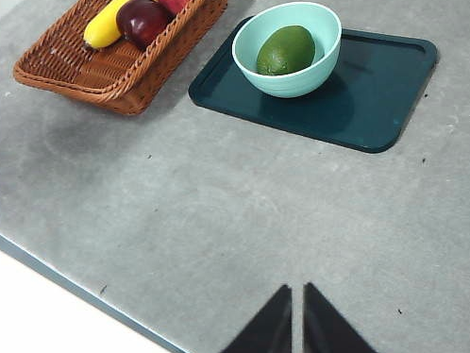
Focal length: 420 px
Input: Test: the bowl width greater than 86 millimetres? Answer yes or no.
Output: yes
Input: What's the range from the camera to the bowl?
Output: 435 millimetres
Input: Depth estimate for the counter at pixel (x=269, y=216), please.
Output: 412 millimetres
